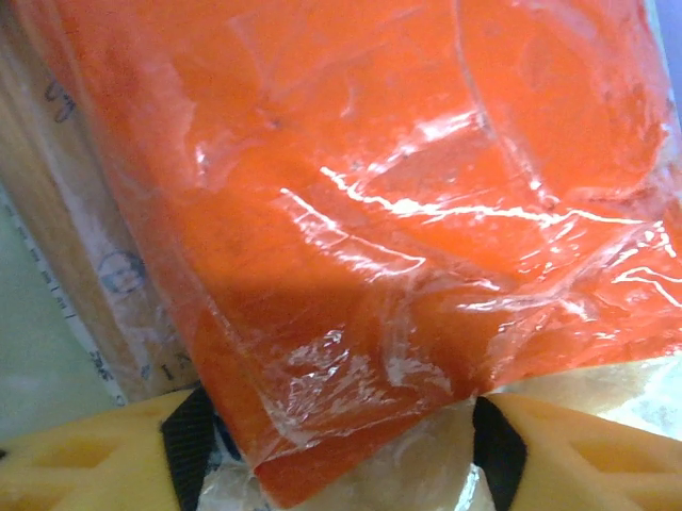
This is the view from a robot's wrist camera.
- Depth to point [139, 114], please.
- 77 mm.
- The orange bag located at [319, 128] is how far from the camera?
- 82 mm.
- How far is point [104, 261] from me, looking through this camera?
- 88 mm.
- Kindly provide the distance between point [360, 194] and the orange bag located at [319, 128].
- 15 mm.
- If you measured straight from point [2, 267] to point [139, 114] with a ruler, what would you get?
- 55 mm.
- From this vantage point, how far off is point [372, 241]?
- 86 mm.
